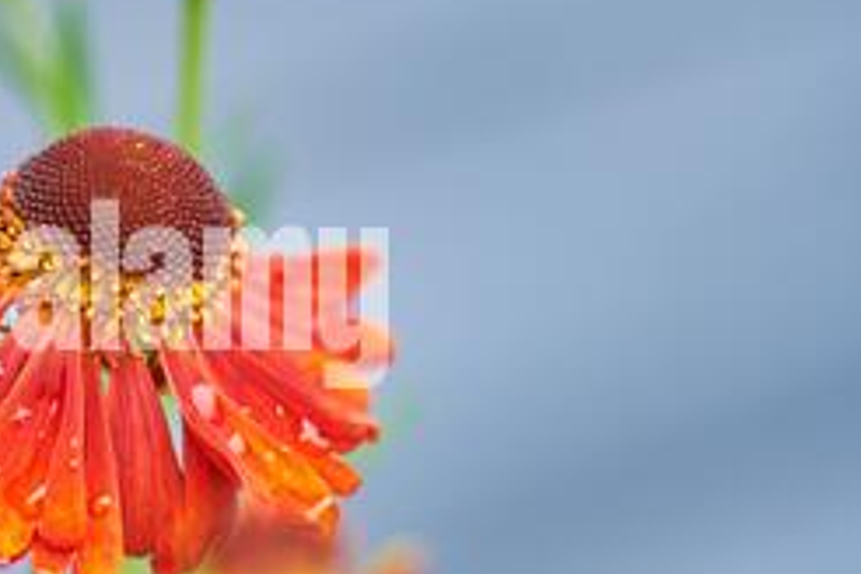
The camera is separated from the dark brown flower center at (120, 183) by 23.5 cm.
Measured from the camera, the drooping orange petal at (99, 491) is 23.1 cm away.
In camera coordinates, the spot at pixel (22, 278) has a depth of 24.9 cm.
Along the camera's viewing axis, the spot at pixel (330, 302) is 26.2 cm out.
Seen from the camera, the spot at pixel (71, 376) lies at a depth of 24.0 cm.
Seen from the camera, the spot at pixel (267, 442) lies at a depth of 23.8 cm.
